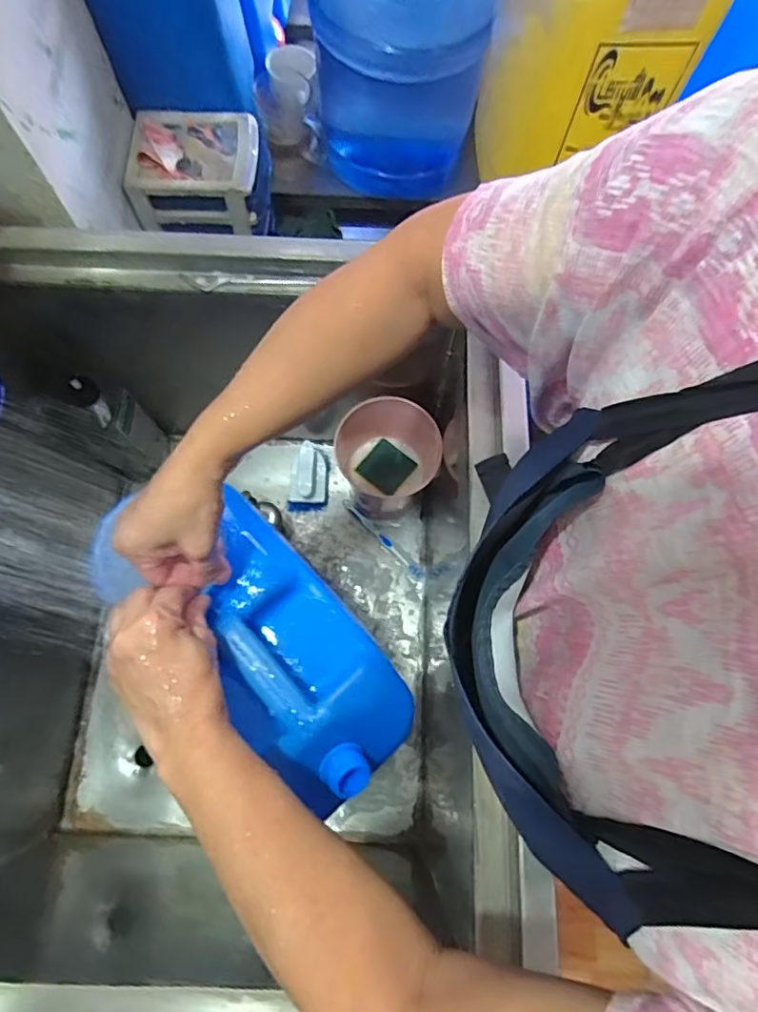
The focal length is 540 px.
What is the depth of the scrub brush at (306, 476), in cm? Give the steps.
Edges: (311, 442), (301, 512)
Actual size parallel to the image plane ≈ 11.5 cm
Size in the image = √((311 − 301)² + (512 − 442)²) = 71 px
Depth = focal length × actual size ÷ size in the image = 540 × 11.5 ÷ 71 = 87.5 cm
